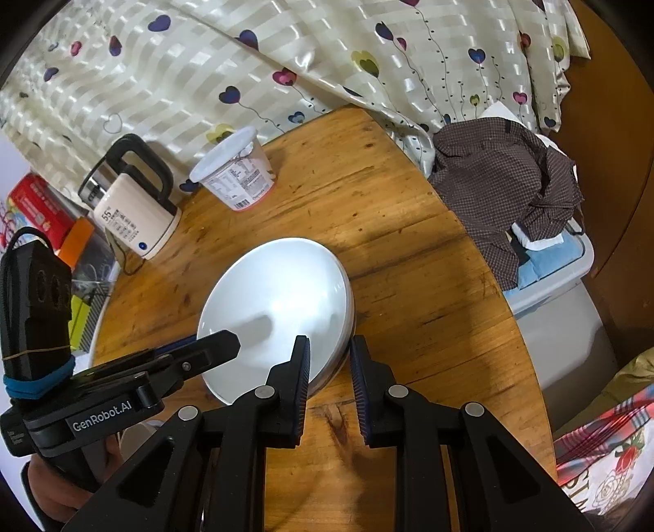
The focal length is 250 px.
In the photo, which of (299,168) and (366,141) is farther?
(299,168)

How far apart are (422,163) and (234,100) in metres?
0.443

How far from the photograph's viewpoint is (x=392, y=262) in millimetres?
198

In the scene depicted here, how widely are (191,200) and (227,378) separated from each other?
500 mm

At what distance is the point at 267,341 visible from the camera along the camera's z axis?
17.8cm

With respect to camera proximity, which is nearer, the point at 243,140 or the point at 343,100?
the point at 243,140

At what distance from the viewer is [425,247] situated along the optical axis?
0.190 m

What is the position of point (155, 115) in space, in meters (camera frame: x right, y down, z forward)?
(-0.379, -0.360, 0.373)

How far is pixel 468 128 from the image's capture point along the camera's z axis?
1.381ft

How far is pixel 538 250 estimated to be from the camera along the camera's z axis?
15.77 inches

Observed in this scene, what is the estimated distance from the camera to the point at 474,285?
0.157 metres

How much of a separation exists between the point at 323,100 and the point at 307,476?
623mm

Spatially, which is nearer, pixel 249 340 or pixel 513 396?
pixel 513 396

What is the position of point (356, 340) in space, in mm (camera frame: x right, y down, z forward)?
(14, 30, 116)

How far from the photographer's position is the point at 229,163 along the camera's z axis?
0.277 meters

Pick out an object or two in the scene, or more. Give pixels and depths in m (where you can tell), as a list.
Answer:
- brown checked cloth [502,188]: 0.391 m
- heart-print curtain [286,61]
- cream kettle [134,213]: 0.379 m

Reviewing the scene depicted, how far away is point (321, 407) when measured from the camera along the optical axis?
161mm

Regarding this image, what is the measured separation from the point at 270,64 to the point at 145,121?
0.975 feet
